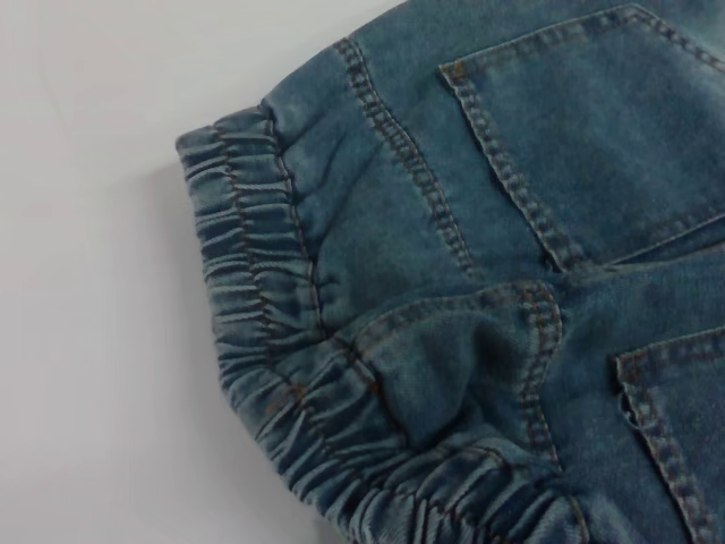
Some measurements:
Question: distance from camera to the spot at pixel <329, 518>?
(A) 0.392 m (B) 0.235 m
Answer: B

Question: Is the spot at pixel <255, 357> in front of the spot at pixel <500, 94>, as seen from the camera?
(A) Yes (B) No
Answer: A

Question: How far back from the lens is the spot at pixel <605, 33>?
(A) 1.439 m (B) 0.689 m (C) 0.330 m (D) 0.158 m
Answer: C

